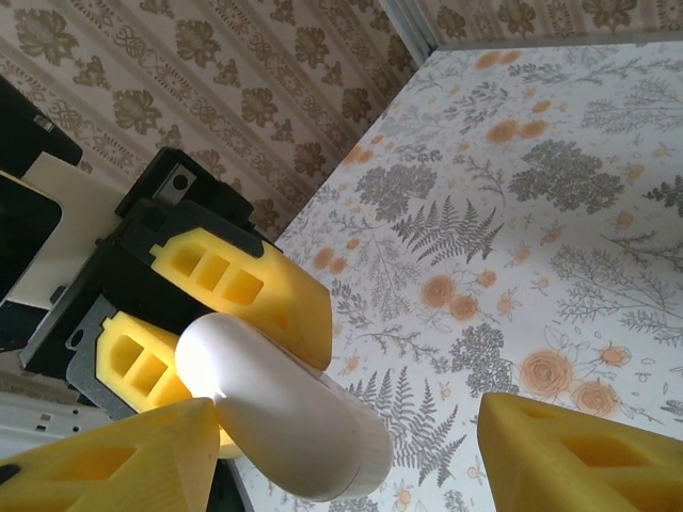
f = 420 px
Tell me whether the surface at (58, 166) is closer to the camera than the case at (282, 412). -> no
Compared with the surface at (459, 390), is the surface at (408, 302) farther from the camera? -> yes
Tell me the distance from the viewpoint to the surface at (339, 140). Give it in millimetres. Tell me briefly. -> It's roughly 827 mm from the lens.
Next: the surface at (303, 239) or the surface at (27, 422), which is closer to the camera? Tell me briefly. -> The surface at (27, 422) is the nearer one.
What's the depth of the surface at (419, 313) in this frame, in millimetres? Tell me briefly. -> Around 471 mm.
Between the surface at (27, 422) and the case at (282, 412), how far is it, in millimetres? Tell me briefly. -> They're about 435 mm apart.
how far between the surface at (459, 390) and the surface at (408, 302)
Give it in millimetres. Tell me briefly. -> Around 126 mm, point to point.
